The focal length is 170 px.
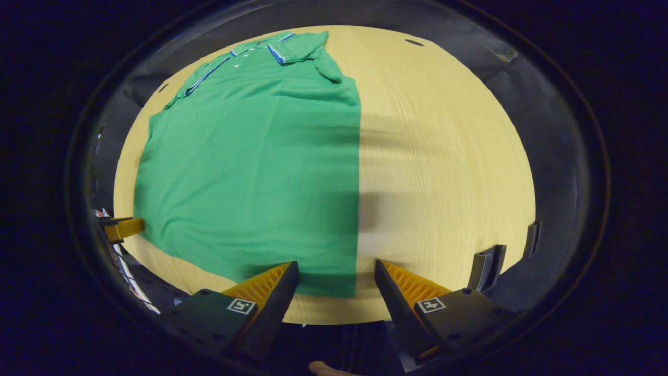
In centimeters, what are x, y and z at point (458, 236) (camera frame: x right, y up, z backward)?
(12.9, -5.2, -13.4)

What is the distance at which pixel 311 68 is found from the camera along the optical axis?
0.171m

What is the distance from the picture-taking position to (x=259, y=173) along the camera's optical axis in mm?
141

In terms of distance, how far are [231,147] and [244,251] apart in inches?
4.62

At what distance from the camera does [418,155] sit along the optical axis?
0.148 metres

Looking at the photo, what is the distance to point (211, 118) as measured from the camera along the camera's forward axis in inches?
5.87

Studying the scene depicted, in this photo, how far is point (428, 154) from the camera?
148 mm

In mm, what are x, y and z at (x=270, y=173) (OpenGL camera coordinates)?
(-58, 20, -142)

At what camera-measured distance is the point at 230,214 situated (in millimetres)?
134

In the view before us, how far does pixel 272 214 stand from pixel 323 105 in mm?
133

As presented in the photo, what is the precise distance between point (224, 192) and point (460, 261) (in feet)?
0.849

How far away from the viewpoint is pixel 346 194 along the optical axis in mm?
141

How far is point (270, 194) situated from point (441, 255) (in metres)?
0.177

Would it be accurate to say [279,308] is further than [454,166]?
No

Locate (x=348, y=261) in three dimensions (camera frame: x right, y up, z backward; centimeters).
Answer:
(1.2, -6.7, -13.2)

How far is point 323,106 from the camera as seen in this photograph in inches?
6.12

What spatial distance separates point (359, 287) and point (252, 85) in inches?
11.49

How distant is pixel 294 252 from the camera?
13.3 centimetres

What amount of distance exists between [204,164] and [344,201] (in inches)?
6.06

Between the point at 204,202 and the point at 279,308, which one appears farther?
the point at 204,202
